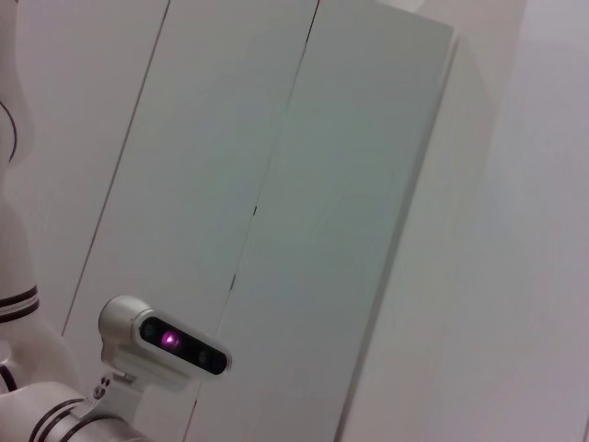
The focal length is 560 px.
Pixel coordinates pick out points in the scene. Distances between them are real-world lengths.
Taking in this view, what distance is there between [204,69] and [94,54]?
0.844 ft

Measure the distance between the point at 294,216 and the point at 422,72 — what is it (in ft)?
1.56

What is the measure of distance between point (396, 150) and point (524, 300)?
2.183 feet

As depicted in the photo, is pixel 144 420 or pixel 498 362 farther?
pixel 144 420

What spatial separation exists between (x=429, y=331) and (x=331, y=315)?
35.8cm

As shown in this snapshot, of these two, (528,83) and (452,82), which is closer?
(528,83)

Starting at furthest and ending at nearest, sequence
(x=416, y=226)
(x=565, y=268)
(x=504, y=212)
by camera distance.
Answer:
1. (x=416, y=226)
2. (x=504, y=212)
3. (x=565, y=268)

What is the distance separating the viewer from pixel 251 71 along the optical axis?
135.5 cm

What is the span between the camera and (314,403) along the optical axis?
52.79 inches

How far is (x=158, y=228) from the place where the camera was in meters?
1.33

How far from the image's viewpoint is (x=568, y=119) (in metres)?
0.79

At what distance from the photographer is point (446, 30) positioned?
1.37 m

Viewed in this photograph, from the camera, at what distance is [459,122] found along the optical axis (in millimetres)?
1171

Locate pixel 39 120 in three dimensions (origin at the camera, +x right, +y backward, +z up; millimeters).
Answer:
(-604, -1299, 237)

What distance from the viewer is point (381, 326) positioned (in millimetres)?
1299

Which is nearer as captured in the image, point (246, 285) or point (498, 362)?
point (498, 362)

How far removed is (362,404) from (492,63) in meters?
0.77

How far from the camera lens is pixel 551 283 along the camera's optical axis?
72.0 centimetres

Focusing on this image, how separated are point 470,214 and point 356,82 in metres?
0.52

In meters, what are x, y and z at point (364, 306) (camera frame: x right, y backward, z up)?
(0.156, -1.353, -0.203)

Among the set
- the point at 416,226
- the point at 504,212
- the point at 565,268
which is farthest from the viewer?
the point at 416,226

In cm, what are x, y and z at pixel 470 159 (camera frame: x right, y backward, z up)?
(32.3, -106.3, 12.0)

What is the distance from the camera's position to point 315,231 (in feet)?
4.44
